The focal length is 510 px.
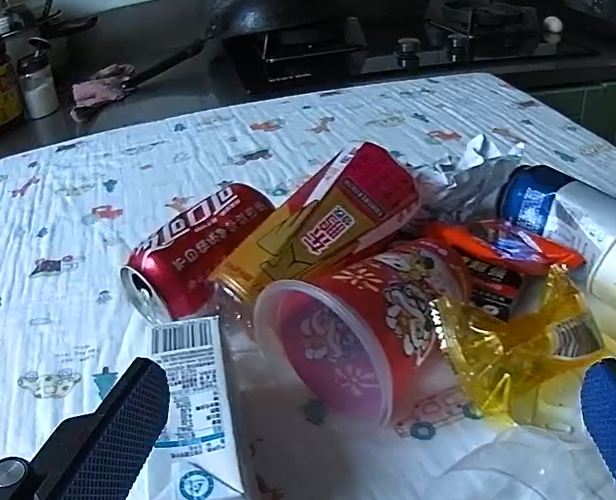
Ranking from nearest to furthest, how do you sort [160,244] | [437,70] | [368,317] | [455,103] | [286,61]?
[368,317] → [160,244] → [455,103] → [437,70] → [286,61]

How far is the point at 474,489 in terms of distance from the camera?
0.753 feet

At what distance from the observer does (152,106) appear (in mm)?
773

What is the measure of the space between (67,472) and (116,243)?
39.6 centimetres

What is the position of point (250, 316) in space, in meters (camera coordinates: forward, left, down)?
(0.287, 0.033, 0.037)

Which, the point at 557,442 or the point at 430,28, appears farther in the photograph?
the point at 430,28

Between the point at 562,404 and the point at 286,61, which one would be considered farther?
the point at 286,61

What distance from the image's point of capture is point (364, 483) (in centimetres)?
24.4

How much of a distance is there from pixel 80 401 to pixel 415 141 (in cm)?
43.3

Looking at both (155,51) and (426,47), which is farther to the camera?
(155,51)

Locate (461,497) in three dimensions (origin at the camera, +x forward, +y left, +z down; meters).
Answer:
(0.228, -0.073, 0.125)

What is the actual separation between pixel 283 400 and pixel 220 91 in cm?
61.7

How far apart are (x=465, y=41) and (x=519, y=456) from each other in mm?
857

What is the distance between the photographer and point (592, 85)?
2.856ft

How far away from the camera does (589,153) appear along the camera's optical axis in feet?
1.669

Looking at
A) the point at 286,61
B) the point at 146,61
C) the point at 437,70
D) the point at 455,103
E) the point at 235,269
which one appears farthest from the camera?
the point at 146,61

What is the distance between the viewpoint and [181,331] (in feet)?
0.841

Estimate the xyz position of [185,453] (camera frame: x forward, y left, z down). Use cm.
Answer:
(20.0, 5.3, 8.5)

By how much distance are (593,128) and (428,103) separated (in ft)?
1.687

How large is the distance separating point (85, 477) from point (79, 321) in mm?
318

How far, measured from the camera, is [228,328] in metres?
0.295

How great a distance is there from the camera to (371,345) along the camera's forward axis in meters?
0.223

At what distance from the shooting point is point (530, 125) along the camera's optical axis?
58.0 centimetres
